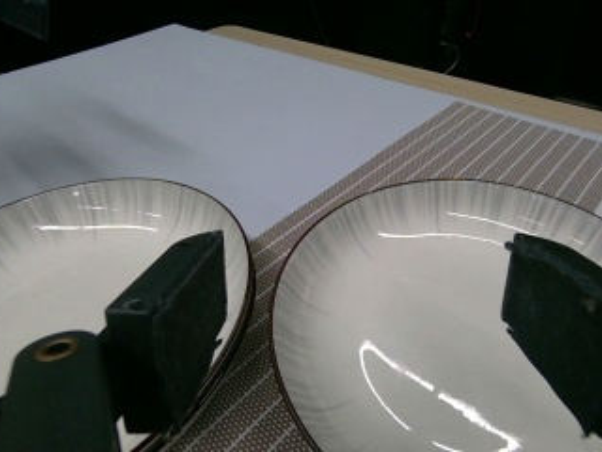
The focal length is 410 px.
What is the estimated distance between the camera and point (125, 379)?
0.218 feet

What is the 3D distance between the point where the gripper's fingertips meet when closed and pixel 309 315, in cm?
8.8

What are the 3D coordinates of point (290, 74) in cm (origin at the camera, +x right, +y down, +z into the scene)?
(-1.1, -16.8, 45.5)

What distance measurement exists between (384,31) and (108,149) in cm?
113.1

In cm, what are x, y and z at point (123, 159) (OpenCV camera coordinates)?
(-14.7, -5.6, 34.9)

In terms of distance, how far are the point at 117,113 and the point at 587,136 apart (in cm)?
42.6

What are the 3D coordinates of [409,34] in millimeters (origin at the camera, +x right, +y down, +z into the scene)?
(336, -591, 1243)

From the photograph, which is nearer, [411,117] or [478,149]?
[478,149]

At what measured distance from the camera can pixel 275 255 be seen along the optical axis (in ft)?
0.808

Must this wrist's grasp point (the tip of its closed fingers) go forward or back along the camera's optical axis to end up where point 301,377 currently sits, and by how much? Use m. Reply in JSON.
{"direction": "forward", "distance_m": 0.052}

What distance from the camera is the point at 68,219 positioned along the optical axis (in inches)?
9.66

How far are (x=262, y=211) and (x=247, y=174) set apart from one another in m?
0.049

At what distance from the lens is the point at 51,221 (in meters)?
0.243

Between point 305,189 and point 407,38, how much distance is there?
115.0 centimetres

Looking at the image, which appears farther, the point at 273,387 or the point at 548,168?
the point at 548,168

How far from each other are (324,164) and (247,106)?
0.439 ft

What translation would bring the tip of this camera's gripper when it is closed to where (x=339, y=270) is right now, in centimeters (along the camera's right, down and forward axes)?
(0.5, 1.7, 10.1)

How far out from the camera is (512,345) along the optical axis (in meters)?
0.185

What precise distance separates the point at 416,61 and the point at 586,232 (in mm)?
1271

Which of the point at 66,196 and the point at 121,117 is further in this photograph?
the point at 121,117

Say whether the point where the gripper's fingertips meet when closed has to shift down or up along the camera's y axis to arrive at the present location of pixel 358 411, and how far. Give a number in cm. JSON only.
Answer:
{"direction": "down", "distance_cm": 6.8}

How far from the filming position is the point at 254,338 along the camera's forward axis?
20.4 cm

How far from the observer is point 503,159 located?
30.1 centimetres

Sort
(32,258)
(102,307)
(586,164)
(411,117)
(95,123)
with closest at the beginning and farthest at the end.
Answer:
(102,307)
(32,258)
(586,164)
(411,117)
(95,123)

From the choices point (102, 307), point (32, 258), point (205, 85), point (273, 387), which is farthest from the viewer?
point (205, 85)

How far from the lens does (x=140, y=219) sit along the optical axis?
0.246 meters

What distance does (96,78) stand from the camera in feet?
1.602
